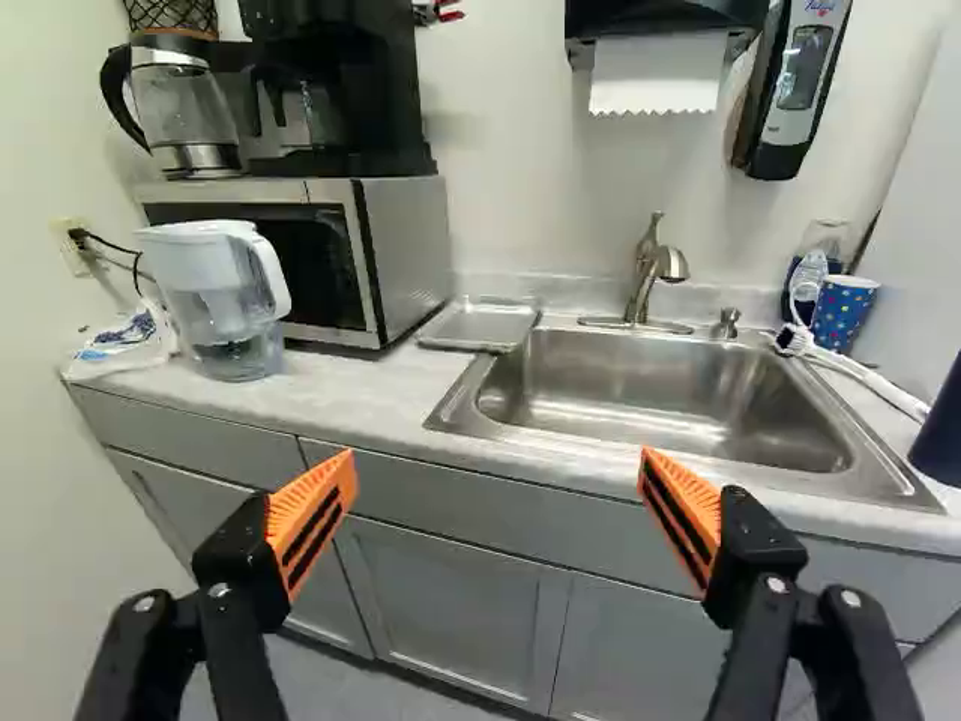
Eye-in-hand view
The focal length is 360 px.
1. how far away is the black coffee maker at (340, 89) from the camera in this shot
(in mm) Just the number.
640
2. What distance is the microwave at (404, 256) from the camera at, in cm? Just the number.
71.7
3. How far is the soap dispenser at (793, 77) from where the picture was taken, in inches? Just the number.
23.0
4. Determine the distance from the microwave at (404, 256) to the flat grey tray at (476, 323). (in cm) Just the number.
21.6
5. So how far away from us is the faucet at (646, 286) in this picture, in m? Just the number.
0.760
